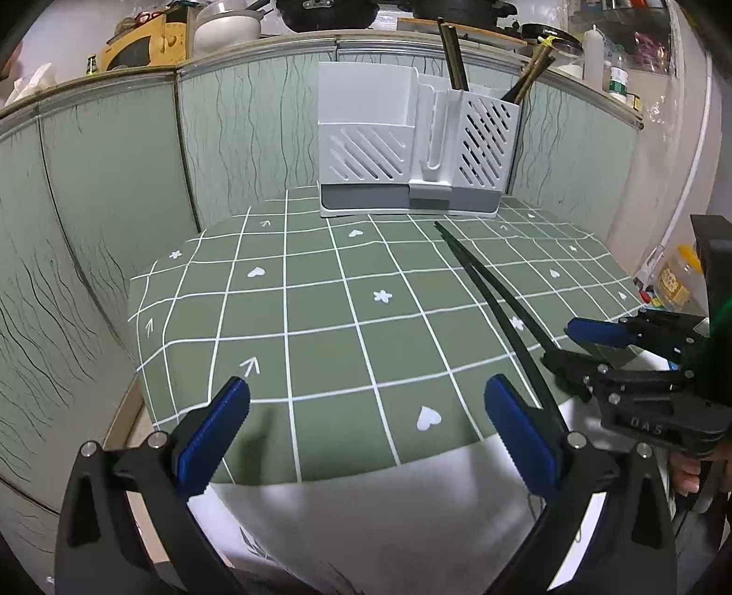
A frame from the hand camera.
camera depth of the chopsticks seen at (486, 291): 22.7 cm
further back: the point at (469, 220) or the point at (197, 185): the point at (197, 185)
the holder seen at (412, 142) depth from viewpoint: 28.0 cm
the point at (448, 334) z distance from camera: 19.1 cm
